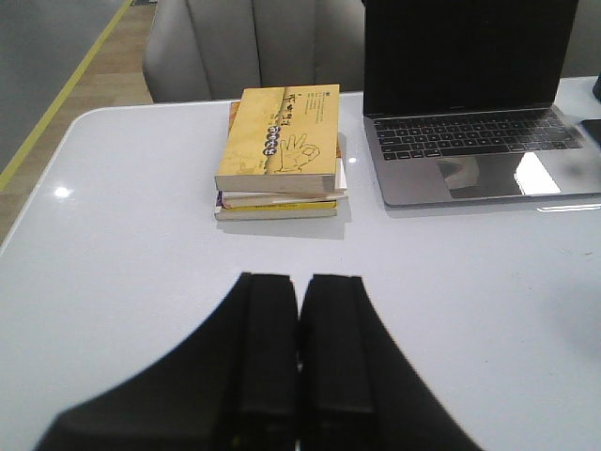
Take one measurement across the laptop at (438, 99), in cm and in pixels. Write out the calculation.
Actual size ≈ 29.7 cm
Endpoints: (364, 104), (555, 92)
Apparent size = sqrt((555 - 364)^2 + (104 - 92)^2) = 191 px
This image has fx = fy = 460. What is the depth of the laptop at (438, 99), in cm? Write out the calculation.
Depth = focal length * actual size / apparent size = 460 * 29.7 / 191 = 71.5 cm
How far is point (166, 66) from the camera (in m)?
0.933
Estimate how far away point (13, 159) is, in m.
2.068
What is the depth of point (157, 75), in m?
0.924
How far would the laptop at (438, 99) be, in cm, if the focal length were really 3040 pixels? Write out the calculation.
Depth = focal length * actual size / apparent size = 3040 * 29.7 / 191 = 472.7 cm
